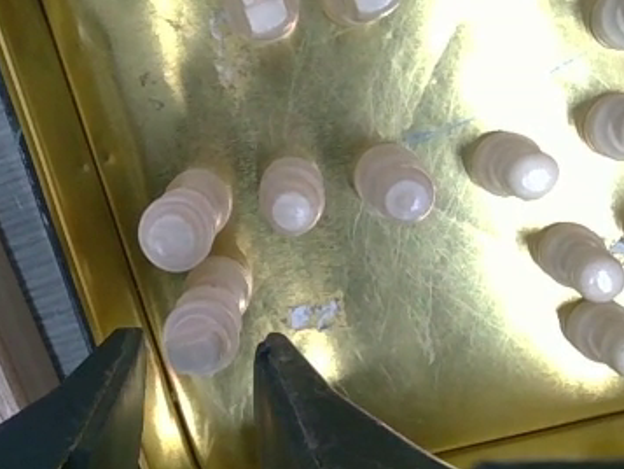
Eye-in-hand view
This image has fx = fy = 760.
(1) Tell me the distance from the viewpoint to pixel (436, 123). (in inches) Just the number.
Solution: 7.8
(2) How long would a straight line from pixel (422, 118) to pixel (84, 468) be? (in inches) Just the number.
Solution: 5.5
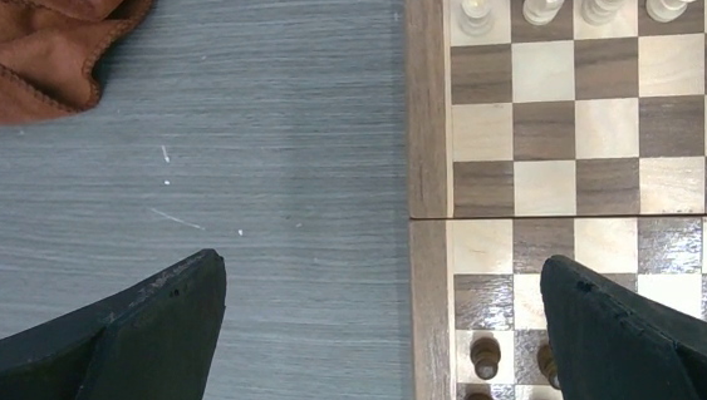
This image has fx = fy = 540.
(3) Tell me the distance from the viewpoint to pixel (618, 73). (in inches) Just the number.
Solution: 10.2
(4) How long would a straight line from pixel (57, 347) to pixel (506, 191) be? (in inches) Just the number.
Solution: 9.0
